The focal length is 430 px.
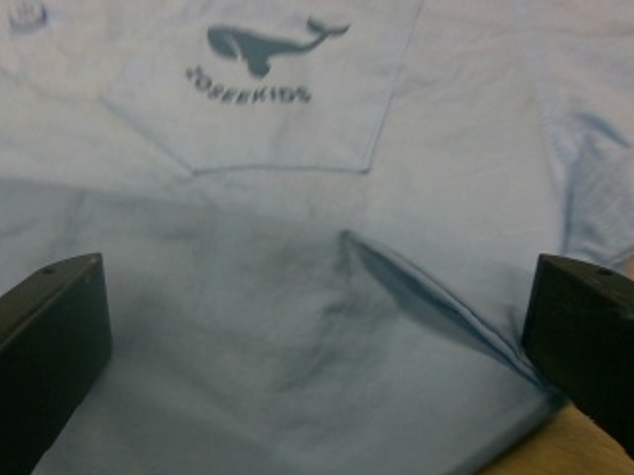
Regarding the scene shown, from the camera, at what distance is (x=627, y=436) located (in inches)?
2.73

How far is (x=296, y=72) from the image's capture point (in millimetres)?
140

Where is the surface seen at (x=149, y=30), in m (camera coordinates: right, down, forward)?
(-0.059, -0.073, 0.146)

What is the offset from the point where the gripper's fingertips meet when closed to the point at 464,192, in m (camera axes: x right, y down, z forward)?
(0.041, -0.018, 0.006)

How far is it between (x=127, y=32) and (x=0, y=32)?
0.046 m

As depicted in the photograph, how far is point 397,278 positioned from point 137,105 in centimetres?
9.5

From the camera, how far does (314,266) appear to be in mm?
90

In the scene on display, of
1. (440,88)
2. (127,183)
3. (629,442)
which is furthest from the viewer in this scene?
(440,88)

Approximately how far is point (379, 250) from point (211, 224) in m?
0.040

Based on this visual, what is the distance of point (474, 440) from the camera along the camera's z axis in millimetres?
78

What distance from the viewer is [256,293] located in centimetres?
8.7

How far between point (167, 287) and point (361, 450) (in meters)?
0.048

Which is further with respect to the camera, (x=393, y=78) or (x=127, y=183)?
(x=393, y=78)

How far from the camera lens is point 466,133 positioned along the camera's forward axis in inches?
5.10

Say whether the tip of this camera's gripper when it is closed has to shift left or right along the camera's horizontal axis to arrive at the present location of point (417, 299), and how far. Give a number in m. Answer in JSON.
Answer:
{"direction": "right", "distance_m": 0.022}

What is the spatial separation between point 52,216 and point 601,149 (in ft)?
0.444

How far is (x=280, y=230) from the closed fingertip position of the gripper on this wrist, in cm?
2.1

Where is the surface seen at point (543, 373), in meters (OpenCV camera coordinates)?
(0.041, 0.025, 0.082)

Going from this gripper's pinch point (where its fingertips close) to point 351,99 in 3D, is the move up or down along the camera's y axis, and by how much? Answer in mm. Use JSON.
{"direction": "up", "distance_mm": 49}

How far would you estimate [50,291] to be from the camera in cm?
6.4

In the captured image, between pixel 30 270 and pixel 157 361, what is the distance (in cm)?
3.6

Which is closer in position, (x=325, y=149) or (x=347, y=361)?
(x=347, y=361)

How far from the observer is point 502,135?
12.9 cm

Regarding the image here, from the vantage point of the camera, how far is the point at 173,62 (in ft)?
0.456

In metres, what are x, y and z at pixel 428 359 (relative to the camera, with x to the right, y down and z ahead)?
(0.021, 0.023, 0.084)

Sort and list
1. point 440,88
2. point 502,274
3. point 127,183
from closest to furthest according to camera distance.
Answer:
point 502,274, point 127,183, point 440,88

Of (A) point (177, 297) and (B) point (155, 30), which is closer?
(A) point (177, 297)
